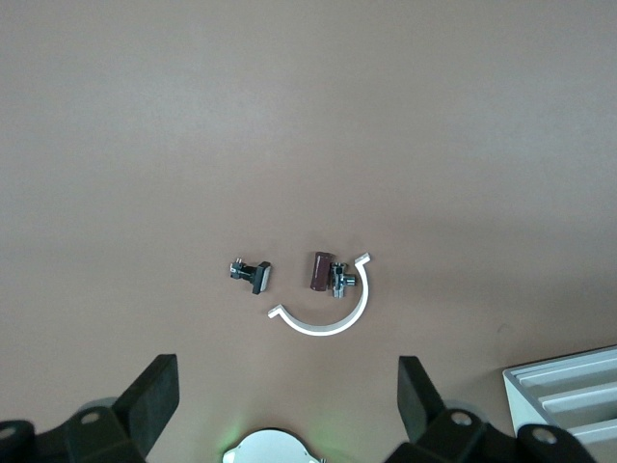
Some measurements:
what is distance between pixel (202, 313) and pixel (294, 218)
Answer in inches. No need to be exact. Around 9 inches.
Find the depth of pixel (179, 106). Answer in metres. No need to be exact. 0.59 metres or so.
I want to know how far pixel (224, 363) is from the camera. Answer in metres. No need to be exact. Depth: 0.68 metres.
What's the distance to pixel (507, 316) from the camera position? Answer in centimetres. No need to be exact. Its depth is about 64 centimetres.
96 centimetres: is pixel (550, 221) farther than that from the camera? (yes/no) no
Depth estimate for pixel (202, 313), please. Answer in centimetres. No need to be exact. Close to 66 centimetres.
